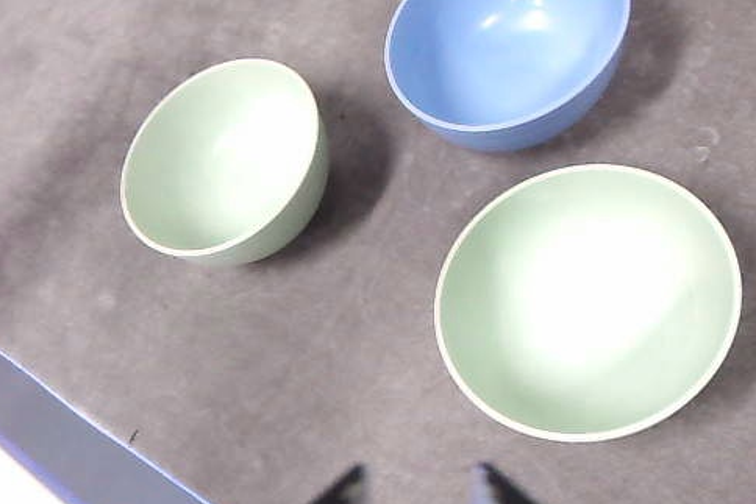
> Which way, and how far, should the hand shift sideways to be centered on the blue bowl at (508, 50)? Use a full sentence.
Lining my fingers up with the blue bowl at (508, 50) takes a sideways move of 2.1 inches right.
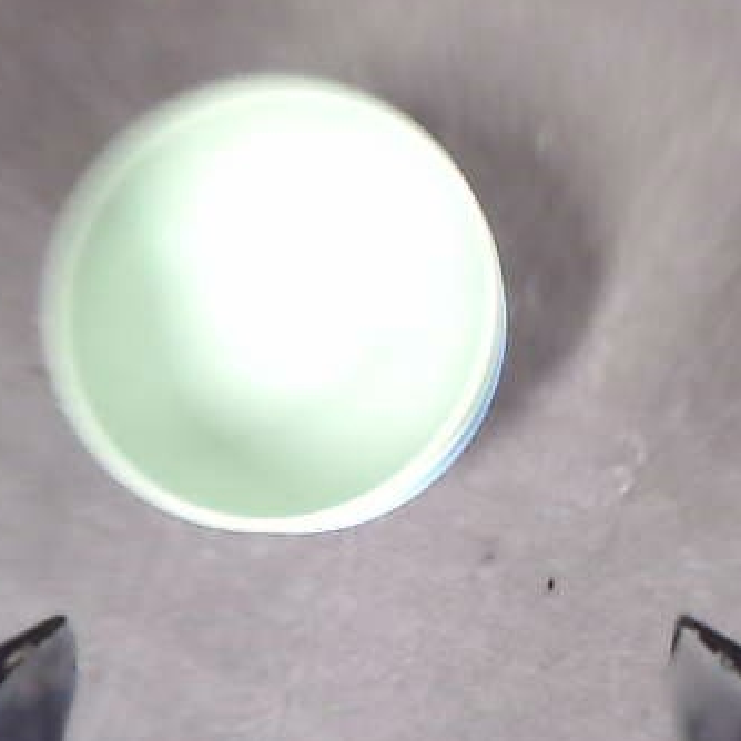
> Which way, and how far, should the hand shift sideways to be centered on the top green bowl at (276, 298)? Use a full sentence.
Lining my fingers up with the top green bowl at (276, 298) takes a sideways move of 1.4 inches left.
